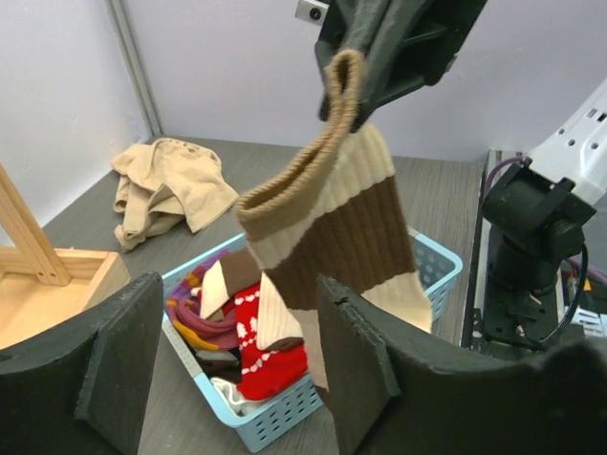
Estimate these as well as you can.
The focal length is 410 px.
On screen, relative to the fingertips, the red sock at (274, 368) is lower.
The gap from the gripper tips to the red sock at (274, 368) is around 24 centimeters.
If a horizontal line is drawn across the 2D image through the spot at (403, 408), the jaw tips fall above it.
